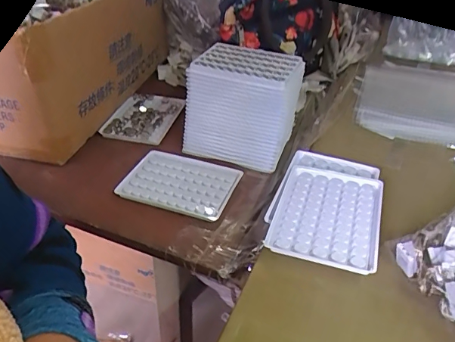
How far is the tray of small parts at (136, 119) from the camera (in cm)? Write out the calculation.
Edge pixels: (98, 131), (185, 100)
Physical size ≈ 13.7 cm
Size in the image = sqrt((185 - 98)^2 + (131 - 100)^2) = 92 px
Focal length ≈ 430 px
Depth = focal length * physical size / size in the image = 430 * 13.7 / 92 = 64.0 cm
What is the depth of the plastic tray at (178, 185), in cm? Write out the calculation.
Edge pixels: (130, 171), (229, 198)
Physical size ≈ 12.3 cm
Size in the image = sqrt((229 - 130)^2 + (198 - 171)^2) = 103 px
Depth = focal length * physical size / size in the image = 430 * 12.3 / 103 = 51.3 cm
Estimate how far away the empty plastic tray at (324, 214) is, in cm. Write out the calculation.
Edge pixels: (276, 208), (380, 232)
Physical size ≈ 10.1 cm
Size in the image = sqrt((380 - 276)^2 + (232 - 208)^2) = 107 px
Depth = focal length * physical size / size in the image = 430 * 10.1 / 107 = 40.6 cm
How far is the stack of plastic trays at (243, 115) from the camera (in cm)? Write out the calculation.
Edge pixels: (248, 47), (225, 161)
Physical size ≈ 15.1 cm
Size in the image = sqrt((248 - 225)^2 + (161 - 47)^2) = 116 px
Depth = focal length * physical size / size in the image = 430 * 15.1 / 116 = 56.0 cm
